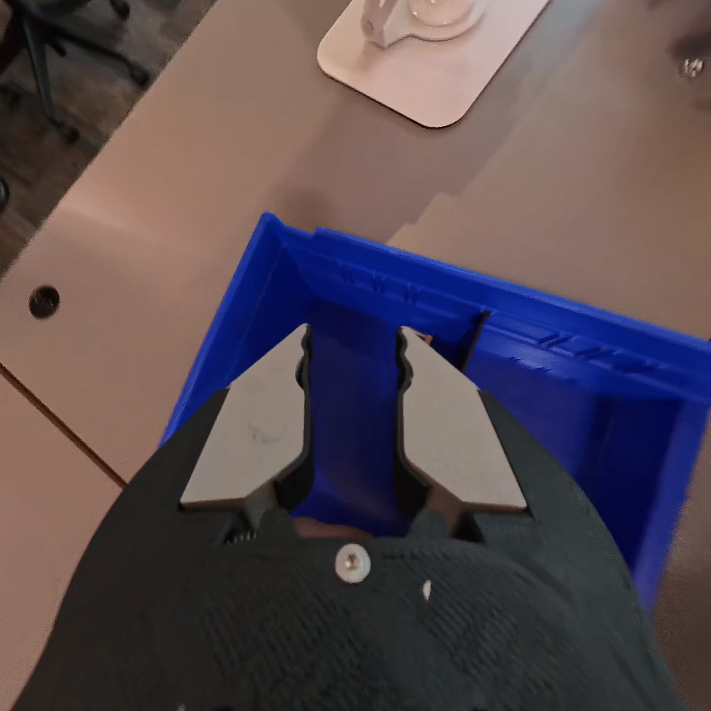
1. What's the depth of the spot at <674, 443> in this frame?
About 7.3 inches.
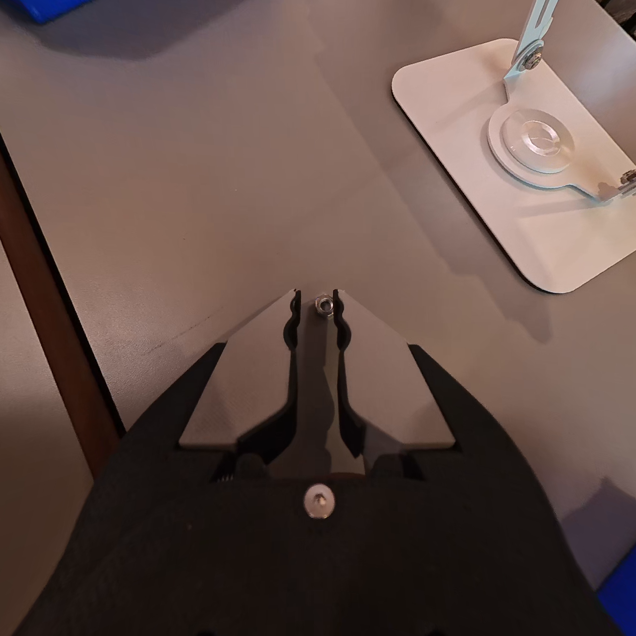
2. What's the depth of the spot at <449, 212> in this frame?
About 7.9 inches.
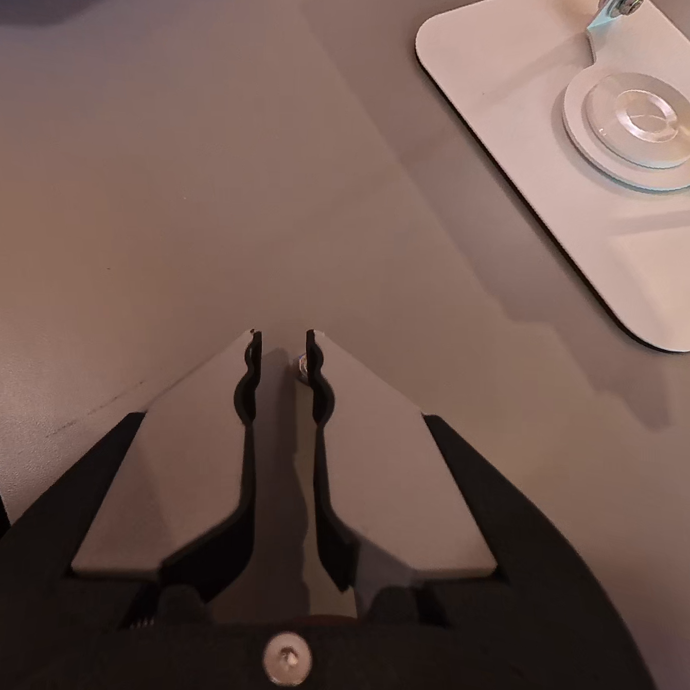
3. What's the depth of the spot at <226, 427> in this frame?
About 3.4 inches.
